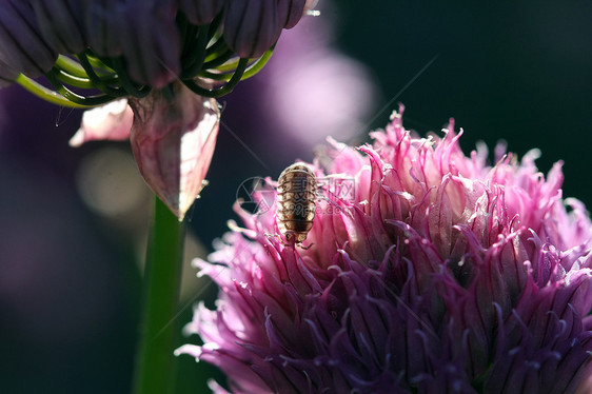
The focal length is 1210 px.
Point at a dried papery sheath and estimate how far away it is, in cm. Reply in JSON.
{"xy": [175, 144], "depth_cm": 11.4}
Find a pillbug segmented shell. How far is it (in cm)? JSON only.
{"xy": [296, 201], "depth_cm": 11.8}
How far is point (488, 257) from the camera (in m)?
0.113
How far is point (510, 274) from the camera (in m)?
0.115
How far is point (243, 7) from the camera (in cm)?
10.7
